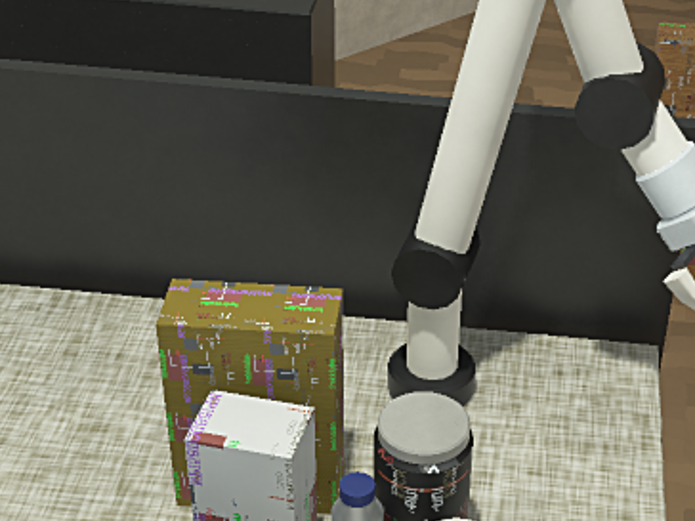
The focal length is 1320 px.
### How far back from the lens is the box at pixel (254, 487)?
The depth of the box at pixel (254, 487) is 110.7 cm.

### Figure out whether the spot at (176, 483) or the spot at (237, 258) is nearer the camera.
Between the spot at (176, 483) and the spot at (237, 258), the nearer to the camera turns out to be the spot at (176, 483).

### Identify whichever of the spot at (359, 422) and the jar at pixel (421, 468) lies farther from the camera.
Of the spot at (359, 422) and the jar at pixel (421, 468), the more distant from the viewpoint is the spot at (359, 422).

### How far is it from the jar at pixel (421, 468) over to the box at pixel (254, 487)?
Measured in 3D, the distance from the jar at pixel (421, 468) to the box at pixel (254, 487) is 14.0 cm.

### For this image, determine the depth of the spot at (386, 516).
Measured from the camera, the spot at (386, 516) is 116.4 cm away.

### Depth ordering question: the spot at (455, 499) in front of the spot at (90, 182) relative to the camera? Reply YES or NO.
YES

### Find the distance between the spot at (421, 485) and the camera.
The distance between the lens and the spot at (421, 485) is 112.3 cm.

